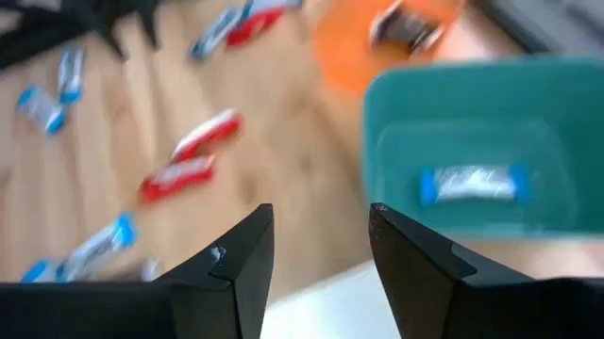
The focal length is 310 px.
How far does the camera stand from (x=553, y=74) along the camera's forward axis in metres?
0.255

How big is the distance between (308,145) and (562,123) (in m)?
0.244

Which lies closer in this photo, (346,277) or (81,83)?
(346,277)

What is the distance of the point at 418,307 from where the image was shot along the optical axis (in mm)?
73

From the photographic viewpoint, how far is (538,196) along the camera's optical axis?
0.278 m

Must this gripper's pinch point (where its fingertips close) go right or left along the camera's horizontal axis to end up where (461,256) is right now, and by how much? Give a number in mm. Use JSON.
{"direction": "right", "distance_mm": 25}

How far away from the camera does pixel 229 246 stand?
7.2cm

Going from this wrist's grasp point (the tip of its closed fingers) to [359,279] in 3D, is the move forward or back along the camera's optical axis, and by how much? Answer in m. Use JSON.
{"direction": "forward", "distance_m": 0.101}

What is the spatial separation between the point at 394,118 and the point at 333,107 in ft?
0.241

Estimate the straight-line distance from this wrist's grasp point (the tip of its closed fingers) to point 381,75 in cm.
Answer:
19.3

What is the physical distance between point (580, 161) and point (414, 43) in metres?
0.199

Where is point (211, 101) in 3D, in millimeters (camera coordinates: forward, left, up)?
(388, 111, 84)

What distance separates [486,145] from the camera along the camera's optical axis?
30.4cm

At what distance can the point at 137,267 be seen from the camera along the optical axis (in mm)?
312

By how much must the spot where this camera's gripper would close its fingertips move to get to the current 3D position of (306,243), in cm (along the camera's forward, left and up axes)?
(18.9, 0.4, -5.5)

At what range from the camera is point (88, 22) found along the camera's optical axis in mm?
204

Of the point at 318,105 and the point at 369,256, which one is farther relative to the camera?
the point at 318,105

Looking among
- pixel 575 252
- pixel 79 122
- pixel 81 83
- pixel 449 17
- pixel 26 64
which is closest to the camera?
pixel 575 252

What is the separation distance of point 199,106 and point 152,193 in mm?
123

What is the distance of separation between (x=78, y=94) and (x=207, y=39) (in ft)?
0.649

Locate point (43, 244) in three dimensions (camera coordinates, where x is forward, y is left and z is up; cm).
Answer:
(34.3, 28.9, -8.7)

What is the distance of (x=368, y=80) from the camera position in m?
0.362

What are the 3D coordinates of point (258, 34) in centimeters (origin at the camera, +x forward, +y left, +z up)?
(42.1, 5.7, 18.3)

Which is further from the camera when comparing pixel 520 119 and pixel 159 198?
pixel 159 198

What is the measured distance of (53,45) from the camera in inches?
18.75

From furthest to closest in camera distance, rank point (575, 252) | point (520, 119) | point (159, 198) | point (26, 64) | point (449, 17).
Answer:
point (26, 64)
point (449, 17)
point (159, 198)
point (520, 119)
point (575, 252)
